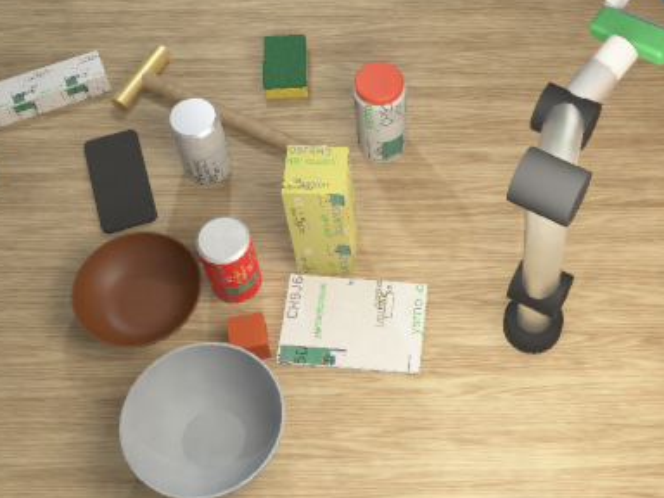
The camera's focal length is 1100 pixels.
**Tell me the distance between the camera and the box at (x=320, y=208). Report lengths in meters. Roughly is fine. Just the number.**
1.3

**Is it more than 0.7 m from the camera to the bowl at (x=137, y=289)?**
Yes

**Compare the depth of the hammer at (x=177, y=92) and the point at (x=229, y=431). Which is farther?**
hammer at (x=177, y=92)

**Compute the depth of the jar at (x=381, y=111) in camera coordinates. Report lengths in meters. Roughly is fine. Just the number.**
1.4

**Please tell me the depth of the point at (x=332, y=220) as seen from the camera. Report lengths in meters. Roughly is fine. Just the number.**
1.3

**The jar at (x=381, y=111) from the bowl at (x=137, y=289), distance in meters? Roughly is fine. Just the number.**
0.4

